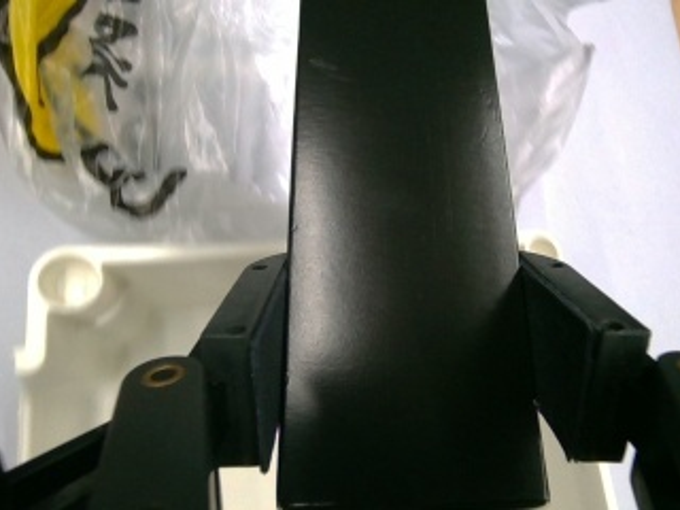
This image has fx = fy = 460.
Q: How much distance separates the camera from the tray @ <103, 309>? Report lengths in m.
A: 0.154
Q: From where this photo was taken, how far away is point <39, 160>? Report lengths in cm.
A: 18.4
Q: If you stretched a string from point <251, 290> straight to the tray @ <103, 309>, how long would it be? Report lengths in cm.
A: 9.7
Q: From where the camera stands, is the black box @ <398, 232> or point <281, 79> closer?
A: black box @ <398, 232>
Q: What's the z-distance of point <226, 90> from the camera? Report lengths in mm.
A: 243
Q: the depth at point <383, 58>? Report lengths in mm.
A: 98
